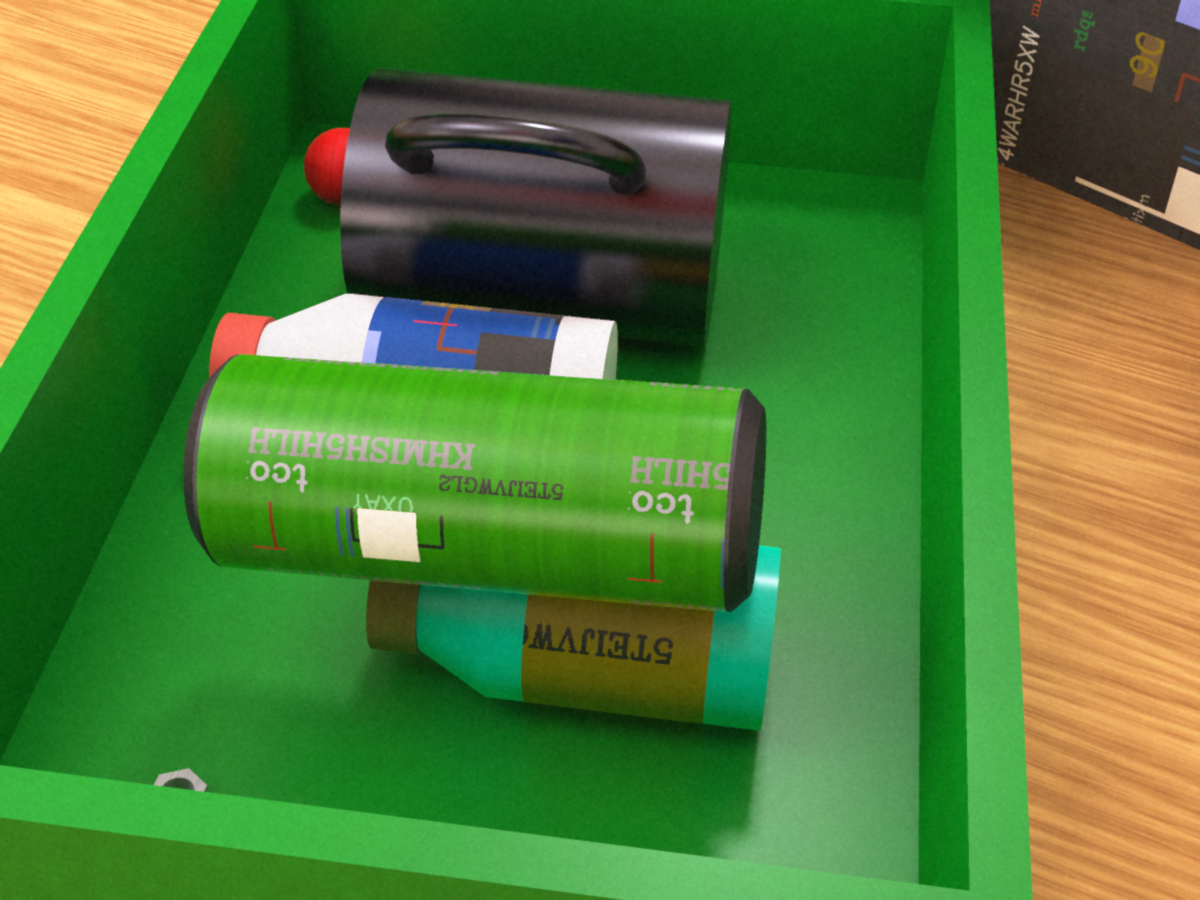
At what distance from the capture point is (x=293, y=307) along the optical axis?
1.941ft

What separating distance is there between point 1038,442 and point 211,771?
0.896ft

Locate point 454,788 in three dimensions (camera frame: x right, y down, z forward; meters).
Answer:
(-0.037, 0.087, 0.450)

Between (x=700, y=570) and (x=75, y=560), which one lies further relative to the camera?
(x=75, y=560)

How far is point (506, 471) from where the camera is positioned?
1.309 feet

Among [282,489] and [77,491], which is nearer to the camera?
[282,489]

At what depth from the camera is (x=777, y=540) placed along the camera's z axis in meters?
0.517

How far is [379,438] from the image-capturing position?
1.328 feet

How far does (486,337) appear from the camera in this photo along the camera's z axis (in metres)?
0.506

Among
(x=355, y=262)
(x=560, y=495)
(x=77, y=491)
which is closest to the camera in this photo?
(x=560, y=495)

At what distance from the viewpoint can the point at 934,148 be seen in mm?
620

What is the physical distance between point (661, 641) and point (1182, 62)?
301mm

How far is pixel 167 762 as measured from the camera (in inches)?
17.87

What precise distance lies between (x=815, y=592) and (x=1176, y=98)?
0.235m

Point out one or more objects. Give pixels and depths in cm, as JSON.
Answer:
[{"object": "mug", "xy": [533, 208], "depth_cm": 53.0}]

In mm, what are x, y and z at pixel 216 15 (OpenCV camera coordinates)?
(-129, -146, 590)

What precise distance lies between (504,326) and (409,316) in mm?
28

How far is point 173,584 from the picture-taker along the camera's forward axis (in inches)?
19.64
